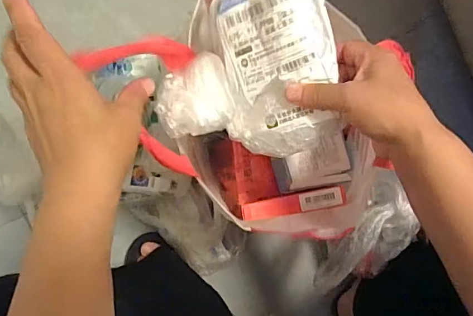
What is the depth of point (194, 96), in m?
0.345
